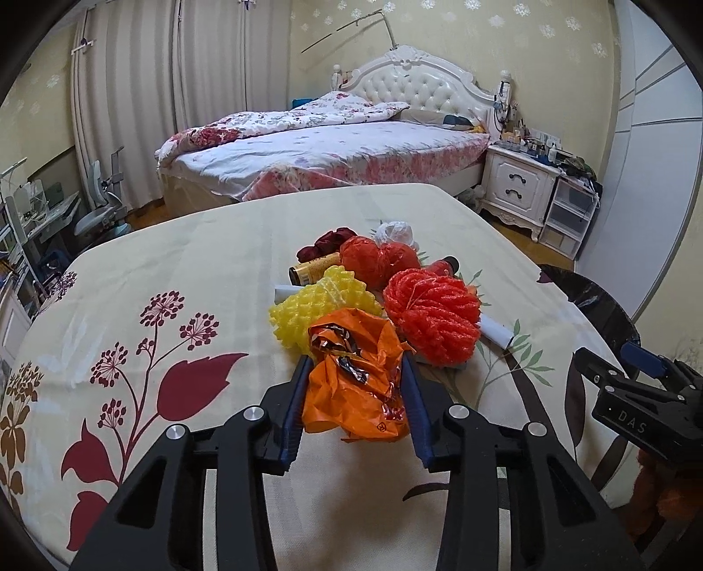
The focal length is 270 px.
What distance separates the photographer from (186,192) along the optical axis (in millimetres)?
1243

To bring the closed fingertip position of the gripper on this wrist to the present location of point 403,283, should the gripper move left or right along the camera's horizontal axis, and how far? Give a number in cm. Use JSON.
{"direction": "right", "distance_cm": 3.2}

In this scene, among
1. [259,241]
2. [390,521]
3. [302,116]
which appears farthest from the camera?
[302,116]

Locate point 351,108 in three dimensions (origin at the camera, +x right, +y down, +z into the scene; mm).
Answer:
(-32, -1615, 1928)

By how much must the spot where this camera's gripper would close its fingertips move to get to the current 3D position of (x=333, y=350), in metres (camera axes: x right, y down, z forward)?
(-0.009, -0.010, -0.014)

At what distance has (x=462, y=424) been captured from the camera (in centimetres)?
6.9

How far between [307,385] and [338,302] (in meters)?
0.077

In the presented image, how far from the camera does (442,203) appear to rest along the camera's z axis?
0.408m

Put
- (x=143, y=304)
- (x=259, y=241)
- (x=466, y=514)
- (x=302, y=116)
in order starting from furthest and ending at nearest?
(x=302, y=116) > (x=259, y=241) > (x=143, y=304) > (x=466, y=514)

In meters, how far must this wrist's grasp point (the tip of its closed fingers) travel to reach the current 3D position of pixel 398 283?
0.074

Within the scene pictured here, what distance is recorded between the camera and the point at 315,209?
38.3 centimetres

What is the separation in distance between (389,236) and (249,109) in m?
3.070

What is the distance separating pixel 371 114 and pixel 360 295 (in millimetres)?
1904

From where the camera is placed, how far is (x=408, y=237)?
0.267 metres

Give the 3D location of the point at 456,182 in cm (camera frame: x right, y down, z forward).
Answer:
(58.3, -64.6, 138.2)

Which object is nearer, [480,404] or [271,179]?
[480,404]

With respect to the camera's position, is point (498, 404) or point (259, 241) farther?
point (259, 241)

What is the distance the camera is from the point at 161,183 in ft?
5.234

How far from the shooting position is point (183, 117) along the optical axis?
5.879 feet

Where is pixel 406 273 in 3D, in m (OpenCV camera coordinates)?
(0.037, -0.015, 0.192)

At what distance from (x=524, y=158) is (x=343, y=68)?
217.0 cm

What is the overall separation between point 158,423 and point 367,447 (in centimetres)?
14.9

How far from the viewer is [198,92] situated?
1744mm

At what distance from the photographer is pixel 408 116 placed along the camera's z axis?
5.679ft

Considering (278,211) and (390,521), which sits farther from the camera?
(278,211)

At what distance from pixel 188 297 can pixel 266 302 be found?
3.56 inches

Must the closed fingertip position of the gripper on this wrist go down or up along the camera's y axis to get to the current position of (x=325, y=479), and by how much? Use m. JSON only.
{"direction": "down", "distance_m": 0.071}
